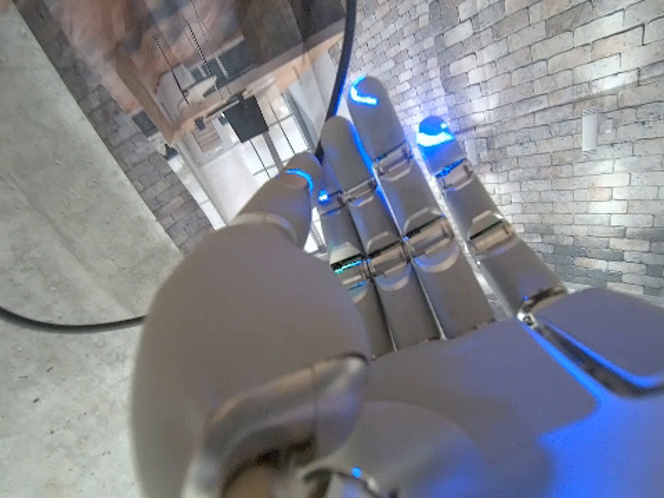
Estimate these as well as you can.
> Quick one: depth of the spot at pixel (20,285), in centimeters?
~63.3 centimeters
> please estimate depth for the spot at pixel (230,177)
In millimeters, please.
~626 millimeters
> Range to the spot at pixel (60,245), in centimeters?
~68.4 centimeters
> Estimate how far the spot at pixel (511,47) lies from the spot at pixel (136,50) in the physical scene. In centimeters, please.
~60.2 centimeters
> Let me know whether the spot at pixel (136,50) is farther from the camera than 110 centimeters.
nope
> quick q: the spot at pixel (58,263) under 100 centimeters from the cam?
yep
